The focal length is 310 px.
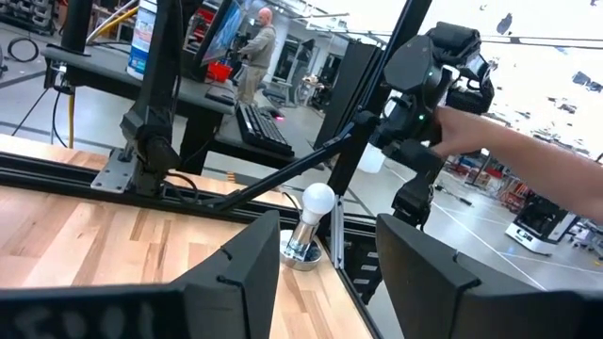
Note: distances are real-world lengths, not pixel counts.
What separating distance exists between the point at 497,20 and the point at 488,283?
513.6 centimetres

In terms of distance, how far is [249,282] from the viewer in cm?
6.4

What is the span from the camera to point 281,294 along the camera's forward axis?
0.473m

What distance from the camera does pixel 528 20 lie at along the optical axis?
3.815m

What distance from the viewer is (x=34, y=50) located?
11.716ft

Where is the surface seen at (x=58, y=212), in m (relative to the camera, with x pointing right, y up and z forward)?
(-0.368, -0.060, 0.453)

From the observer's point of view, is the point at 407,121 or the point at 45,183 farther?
the point at 45,183

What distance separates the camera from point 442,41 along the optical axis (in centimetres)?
39.8

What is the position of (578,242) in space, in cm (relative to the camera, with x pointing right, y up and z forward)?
(406.2, -104.2, 447.6)

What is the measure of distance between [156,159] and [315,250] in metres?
0.330

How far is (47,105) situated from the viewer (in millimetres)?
2637

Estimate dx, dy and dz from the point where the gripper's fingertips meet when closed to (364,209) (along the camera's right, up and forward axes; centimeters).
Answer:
(62.0, -37.2, 310.2)

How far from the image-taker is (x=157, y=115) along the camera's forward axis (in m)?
0.499

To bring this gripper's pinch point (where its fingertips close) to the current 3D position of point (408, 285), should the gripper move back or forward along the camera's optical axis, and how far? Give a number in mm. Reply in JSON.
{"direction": "back", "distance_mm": 28}

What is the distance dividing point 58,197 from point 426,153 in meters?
0.570

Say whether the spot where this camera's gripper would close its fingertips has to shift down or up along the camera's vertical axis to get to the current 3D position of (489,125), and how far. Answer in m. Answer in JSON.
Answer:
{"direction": "up", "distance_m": 0.081}

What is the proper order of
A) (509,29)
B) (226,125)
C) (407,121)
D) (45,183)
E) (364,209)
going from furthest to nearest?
(509,29) → (364,209) → (226,125) → (45,183) → (407,121)

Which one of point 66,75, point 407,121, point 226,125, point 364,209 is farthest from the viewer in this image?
point 364,209

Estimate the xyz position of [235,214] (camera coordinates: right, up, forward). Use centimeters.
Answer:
(-13.7, -8.3, 60.5)

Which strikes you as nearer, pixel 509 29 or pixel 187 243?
pixel 187 243

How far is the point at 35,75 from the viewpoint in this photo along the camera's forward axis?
121.86 inches

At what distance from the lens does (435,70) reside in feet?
1.296

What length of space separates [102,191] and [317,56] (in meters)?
4.591

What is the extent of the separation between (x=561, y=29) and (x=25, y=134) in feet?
17.989

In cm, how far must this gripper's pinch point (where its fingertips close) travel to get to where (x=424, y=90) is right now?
34.4

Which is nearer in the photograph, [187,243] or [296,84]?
[187,243]

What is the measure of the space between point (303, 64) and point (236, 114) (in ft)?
12.822
